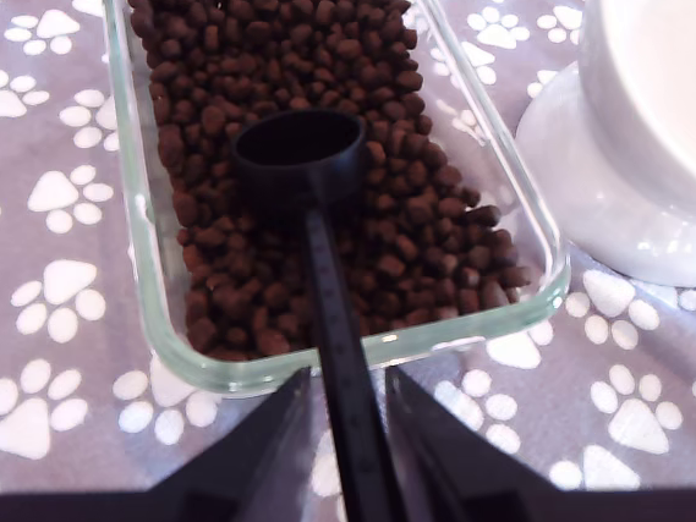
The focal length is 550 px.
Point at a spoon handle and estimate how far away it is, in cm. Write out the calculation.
Position in the image: (346, 375)
Endpoints: (324, 388), (369, 377)
Apparent size = sqrt((369 - 324)^2 + (388 - 377)^2) = 46 px
Actual size ≈ 1.0 cm
Distance = focal length * actual size / apparent size = 550 * 1.0 / 46 = 12.0 cm
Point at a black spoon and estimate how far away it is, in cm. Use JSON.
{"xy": [291, 177], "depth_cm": 17.0}
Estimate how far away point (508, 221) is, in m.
0.175
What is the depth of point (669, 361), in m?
0.211
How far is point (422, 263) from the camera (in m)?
0.178
